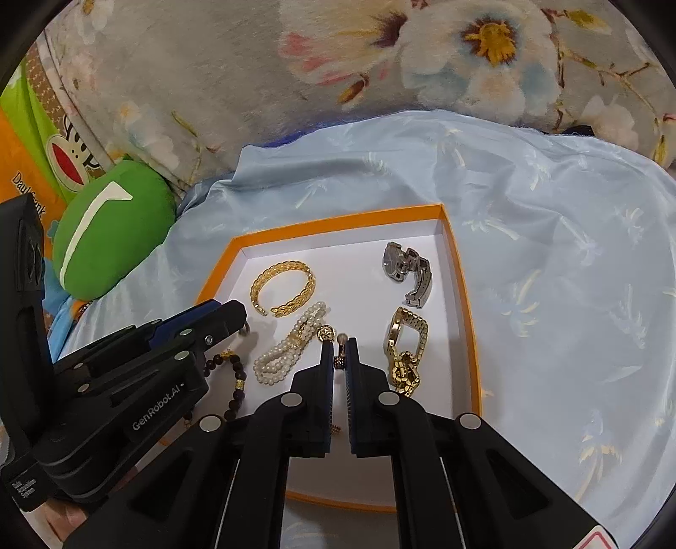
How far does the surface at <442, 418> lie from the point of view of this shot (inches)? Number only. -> 2.9
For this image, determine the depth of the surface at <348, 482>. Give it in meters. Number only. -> 0.111
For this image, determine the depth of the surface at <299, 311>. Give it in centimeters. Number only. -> 20.2
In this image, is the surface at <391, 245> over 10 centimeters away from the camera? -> yes
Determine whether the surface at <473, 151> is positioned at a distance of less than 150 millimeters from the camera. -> no
